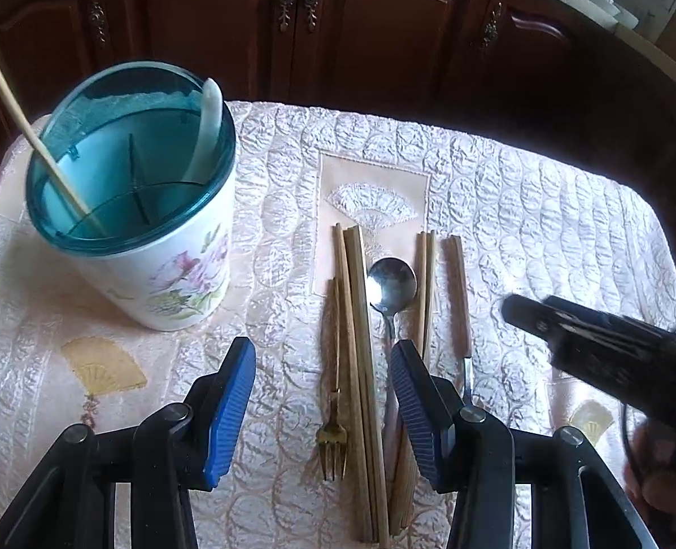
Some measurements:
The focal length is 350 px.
Camera-to-holder located at <169, 257> range (cm)? Tell me briefly.
14.6 cm from the camera.
Camera-to-surface at <217, 396> range (cm)? Tell me briefly.
8.7 cm from the camera.
Camera-to-surface at <465, 228> range (cm)? Tell me briefly.
30.5 cm from the camera.
Camera-to-surface at <401, 290> range (cm)? Tell me briefly.
25.1 cm from the camera.
Camera-to-surface at <314, 169> range (cm)? Tell me briefly.
29.1 cm from the camera.
Camera-to-surface at <584, 131> range (cm)? Tell me briefly.
73.1 cm from the camera.
